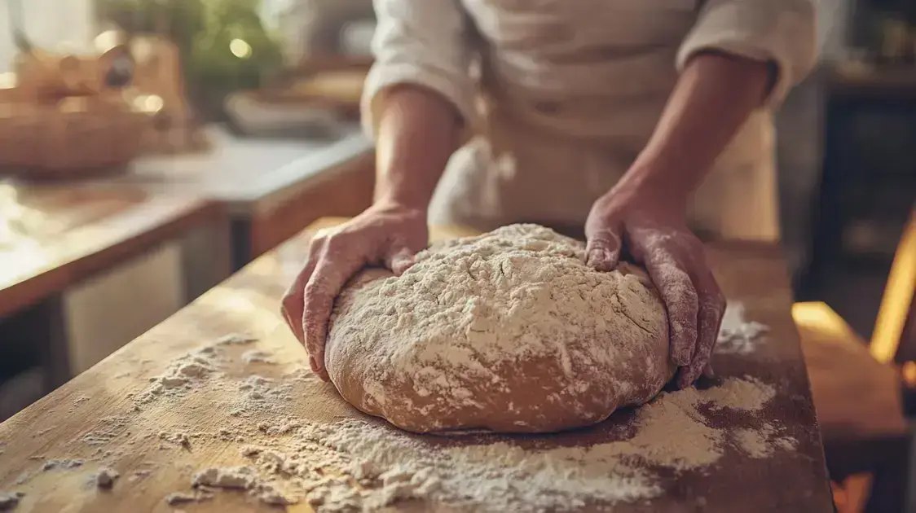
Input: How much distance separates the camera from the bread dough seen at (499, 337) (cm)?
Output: About 98.1 cm.
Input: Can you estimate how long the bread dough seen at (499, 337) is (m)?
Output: Probably 0.280 m.
